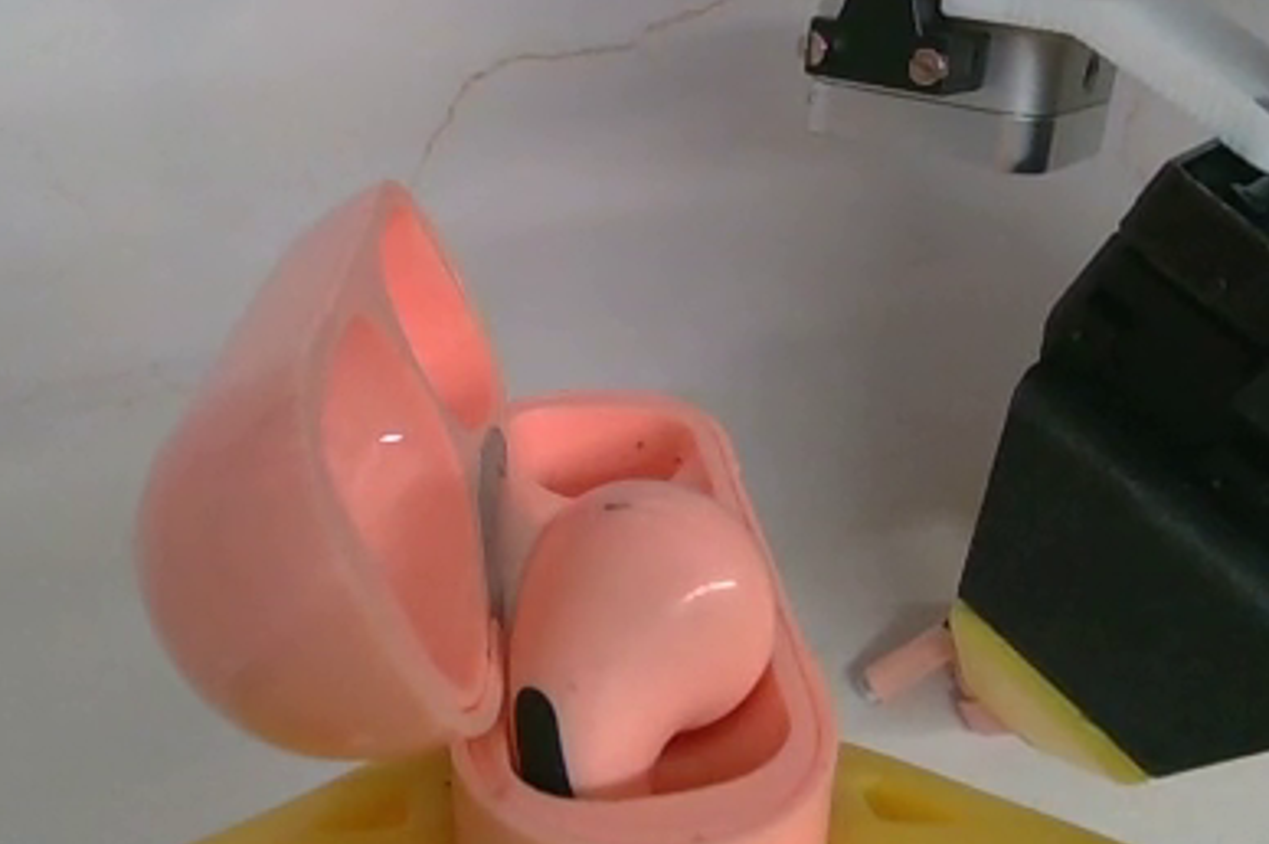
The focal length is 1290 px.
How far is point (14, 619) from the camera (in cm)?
20.8
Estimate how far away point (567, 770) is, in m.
0.068
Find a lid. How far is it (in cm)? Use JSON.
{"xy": [312, 502], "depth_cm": 6.0}
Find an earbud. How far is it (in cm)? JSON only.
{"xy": [639, 639], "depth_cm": 7.0}
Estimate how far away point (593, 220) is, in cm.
27.0
